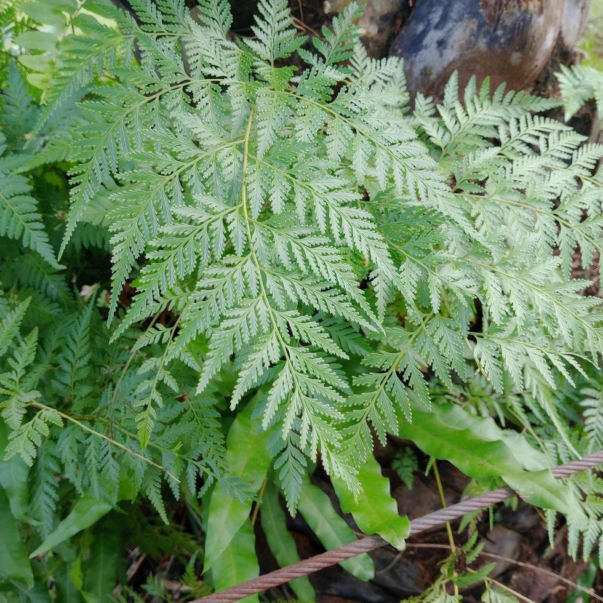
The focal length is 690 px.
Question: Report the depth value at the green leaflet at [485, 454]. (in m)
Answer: 0.551 meters.

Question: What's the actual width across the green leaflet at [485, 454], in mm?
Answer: 43 millimeters.

